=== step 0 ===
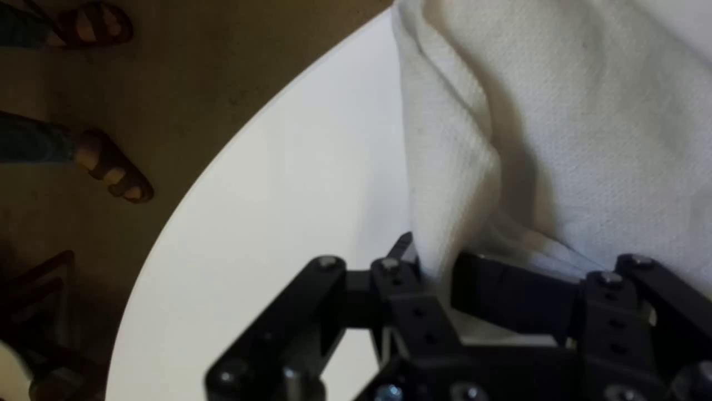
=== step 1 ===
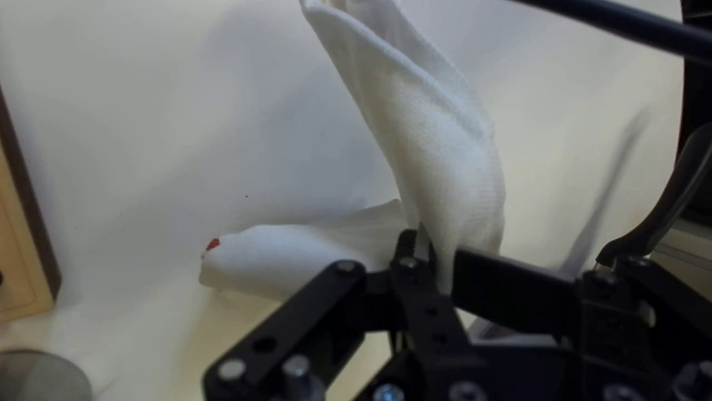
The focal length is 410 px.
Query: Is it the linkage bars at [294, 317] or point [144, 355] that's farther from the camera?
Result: Point [144, 355].
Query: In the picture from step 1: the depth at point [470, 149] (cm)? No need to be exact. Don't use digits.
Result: Fourteen centimetres.
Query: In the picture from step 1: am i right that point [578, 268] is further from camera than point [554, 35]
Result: Yes.
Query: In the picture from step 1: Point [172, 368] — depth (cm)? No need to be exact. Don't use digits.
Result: Thirty centimetres.
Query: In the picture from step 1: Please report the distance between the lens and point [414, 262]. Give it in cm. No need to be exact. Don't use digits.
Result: Thirteen centimetres.
